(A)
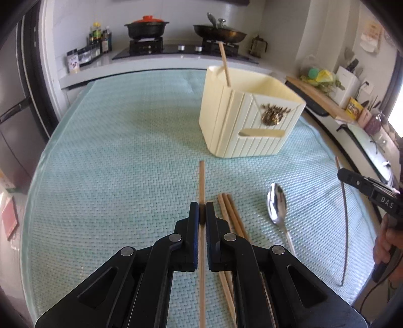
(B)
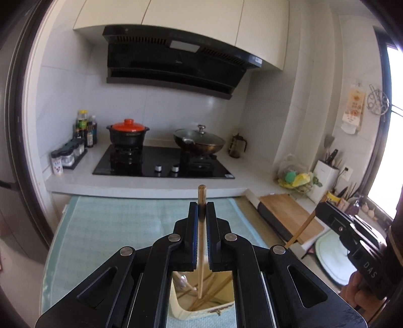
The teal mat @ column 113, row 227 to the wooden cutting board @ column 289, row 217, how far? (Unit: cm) 68.8
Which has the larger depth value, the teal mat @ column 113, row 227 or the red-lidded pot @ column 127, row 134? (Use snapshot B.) red-lidded pot
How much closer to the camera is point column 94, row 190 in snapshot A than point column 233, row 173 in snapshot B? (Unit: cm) 72.4
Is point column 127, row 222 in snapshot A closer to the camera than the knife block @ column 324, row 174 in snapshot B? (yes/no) yes
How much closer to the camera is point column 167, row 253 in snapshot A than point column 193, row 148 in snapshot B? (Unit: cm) 75.5
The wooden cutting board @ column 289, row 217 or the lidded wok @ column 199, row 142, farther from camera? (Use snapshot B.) lidded wok
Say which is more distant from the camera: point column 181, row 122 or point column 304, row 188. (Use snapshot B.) point column 181, row 122
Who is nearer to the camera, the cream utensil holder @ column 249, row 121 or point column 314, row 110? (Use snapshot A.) cream utensil holder @ column 249, row 121
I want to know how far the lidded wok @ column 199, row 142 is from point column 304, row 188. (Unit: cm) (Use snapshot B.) 69.8
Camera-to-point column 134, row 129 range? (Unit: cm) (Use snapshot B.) 71.9
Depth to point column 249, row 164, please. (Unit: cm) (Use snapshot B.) 110.7
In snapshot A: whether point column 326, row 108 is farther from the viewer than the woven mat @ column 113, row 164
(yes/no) yes
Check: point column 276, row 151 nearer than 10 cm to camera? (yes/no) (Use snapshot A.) no
